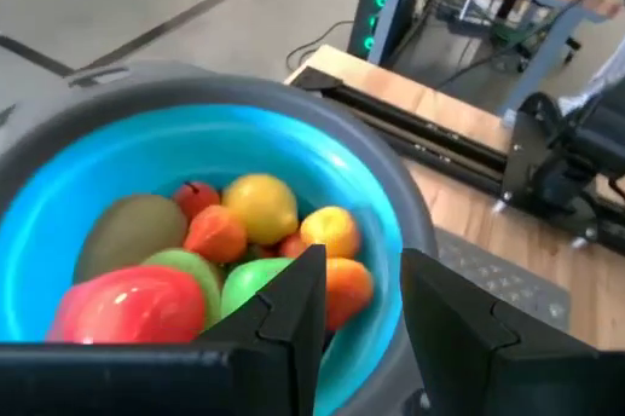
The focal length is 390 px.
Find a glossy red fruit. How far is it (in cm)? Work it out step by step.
Position in the image: (138, 306)
Endpoints: (61, 304), (203, 304)
Apparent size = 203 - 61 = 142 px
Actual size ≈ 5.3 cm
Depth = focal length * actual size / apparent size = 390 * 5.3 / 142 = 14.6 cm
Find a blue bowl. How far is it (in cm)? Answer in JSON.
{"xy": [160, 144], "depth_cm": 22.9}
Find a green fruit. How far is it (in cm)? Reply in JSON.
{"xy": [254, 273], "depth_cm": 16.5}
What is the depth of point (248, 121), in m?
0.24
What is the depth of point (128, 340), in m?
0.13
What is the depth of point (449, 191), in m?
0.51
